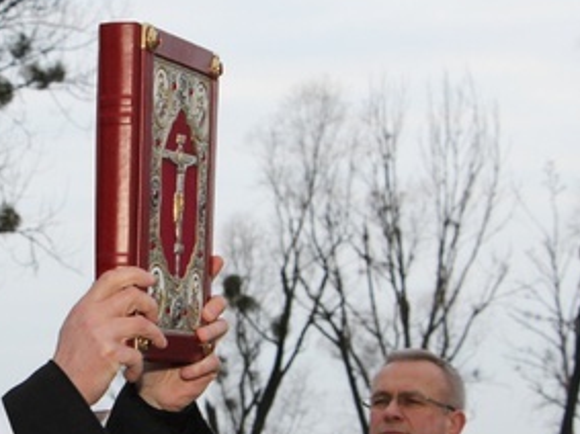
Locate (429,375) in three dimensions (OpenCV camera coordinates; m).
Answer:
(0.51, 0.58, 6.28)

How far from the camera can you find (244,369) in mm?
26295

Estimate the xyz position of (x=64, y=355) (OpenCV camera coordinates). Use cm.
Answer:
(-44, 27, 330)

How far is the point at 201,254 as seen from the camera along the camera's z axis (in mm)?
3702

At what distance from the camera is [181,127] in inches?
142

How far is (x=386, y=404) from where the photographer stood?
6.28 metres

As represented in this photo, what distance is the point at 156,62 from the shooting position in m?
3.49

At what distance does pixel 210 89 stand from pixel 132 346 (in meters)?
0.73

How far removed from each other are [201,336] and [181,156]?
1.29 feet

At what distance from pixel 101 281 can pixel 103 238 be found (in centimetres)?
12

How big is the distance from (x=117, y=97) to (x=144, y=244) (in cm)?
30

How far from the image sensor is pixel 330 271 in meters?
26.9

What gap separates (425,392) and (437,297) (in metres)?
20.6

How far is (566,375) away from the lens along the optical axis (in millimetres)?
26262

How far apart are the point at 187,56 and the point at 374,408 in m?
2.94

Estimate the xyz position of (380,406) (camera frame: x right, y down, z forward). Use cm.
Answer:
(33, 70, 630)

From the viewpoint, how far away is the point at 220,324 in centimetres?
371

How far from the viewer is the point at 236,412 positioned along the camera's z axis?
85.8 ft
